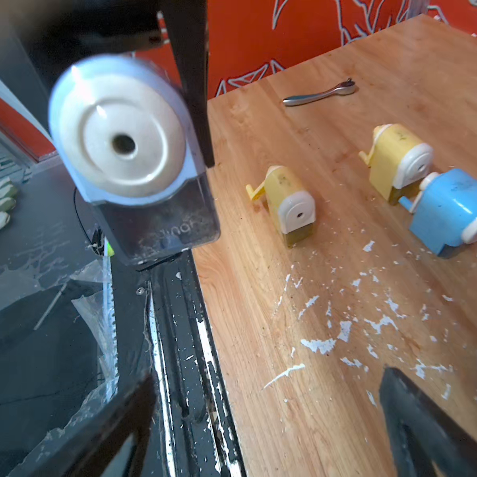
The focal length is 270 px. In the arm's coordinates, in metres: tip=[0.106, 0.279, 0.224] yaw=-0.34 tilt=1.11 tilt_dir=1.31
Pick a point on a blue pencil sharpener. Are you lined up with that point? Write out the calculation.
Blue pencil sharpener: pixel (126, 140)
Spot straight below the gripper: (302, 425)
Error right in the picture ≈ -0.050 m
Error up in the picture ≈ 0.072 m
Picture right, in the arm's axes = (cos(yaw), sin(yaw)) = (cos(-0.34), sin(-0.34)) = (0.943, -0.333)
Picture up, in the arm's axes = (-sin(yaw), cos(yaw)) = (0.333, 0.943)
Move = error right · picture right + error up · picture up = -0.050 · (0.943, -0.333) + 0.072 · (0.333, 0.943) = (-0.023, 0.085) m
New position = tip + move = (0.106, 0.279) + (-0.023, 0.085) = (0.083, 0.364) m
Length of the move = √((-0.023)² + 0.085²) = 0.088 m
Lined up (within 0.02 m)? 0.088 ≥ 0.02, so no
